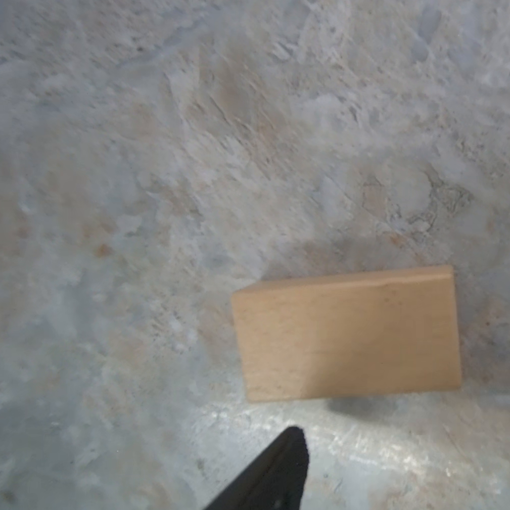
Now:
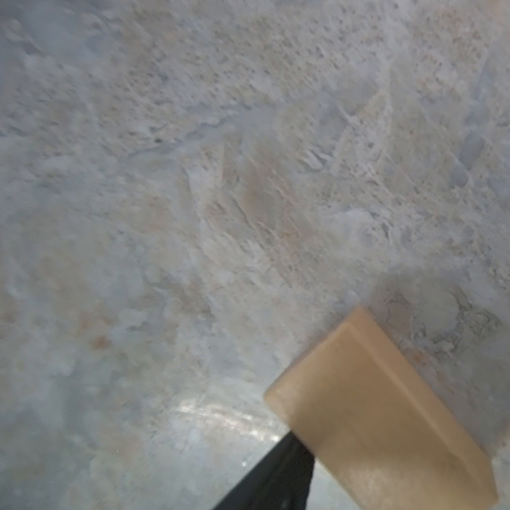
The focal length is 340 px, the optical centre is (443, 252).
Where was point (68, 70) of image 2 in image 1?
out of view
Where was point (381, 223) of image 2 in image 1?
[349, 106]
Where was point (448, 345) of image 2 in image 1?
[424, 225]
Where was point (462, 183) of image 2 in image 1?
[423, 58]
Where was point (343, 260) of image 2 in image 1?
[316, 147]
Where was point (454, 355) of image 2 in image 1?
[430, 234]
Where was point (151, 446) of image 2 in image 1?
[154, 348]
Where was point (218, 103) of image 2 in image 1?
[190, 6]
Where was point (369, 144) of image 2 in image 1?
[331, 29]
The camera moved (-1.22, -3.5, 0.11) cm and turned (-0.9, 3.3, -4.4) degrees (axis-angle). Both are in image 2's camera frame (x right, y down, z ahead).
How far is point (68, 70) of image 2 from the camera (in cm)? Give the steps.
Match in image 1: out of view, so can't triangulate
Depth by eye ≈ 8.8 cm
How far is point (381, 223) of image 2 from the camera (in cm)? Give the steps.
Match in image 1: (349, 106)
Lens distortion: small, but non-square pixels can throw off triangulation
Depth by eye ≈ 9.4 cm
